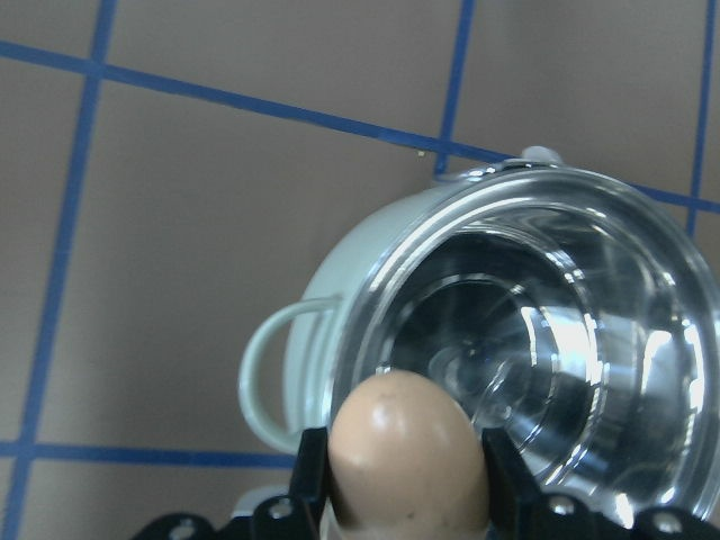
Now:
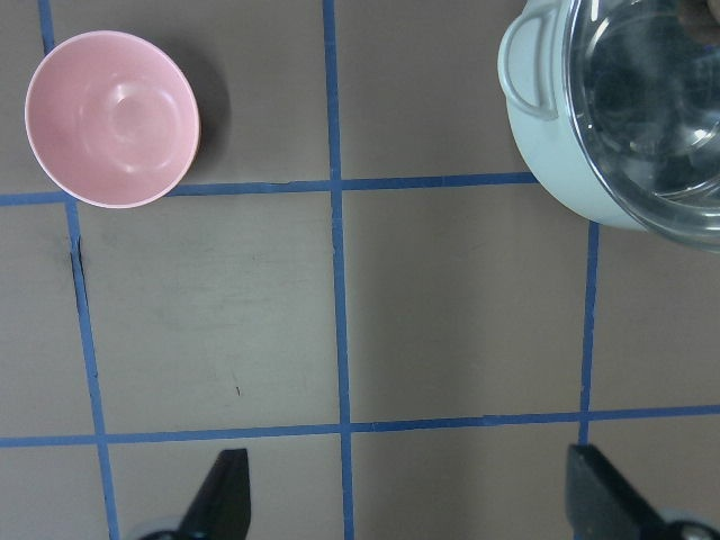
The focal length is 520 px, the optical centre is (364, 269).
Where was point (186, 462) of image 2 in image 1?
out of view
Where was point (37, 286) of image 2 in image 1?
out of view
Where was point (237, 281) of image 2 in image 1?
out of view
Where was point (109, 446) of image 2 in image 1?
out of view
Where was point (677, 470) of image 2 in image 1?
out of view
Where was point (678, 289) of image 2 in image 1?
out of view
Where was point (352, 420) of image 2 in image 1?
out of view
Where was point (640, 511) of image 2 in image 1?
on the gripper
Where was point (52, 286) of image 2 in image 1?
out of view
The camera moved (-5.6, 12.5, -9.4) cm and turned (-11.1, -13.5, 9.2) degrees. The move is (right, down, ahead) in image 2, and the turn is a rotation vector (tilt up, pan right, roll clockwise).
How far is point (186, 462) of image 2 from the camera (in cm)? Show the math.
Same point in image 1: out of view, so can't triangulate
Depth by eye ≈ 51.9 cm
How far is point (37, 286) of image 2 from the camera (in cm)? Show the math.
Same point in image 1: out of view, so can't triangulate
Depth by eye ≈ 48.3 cm
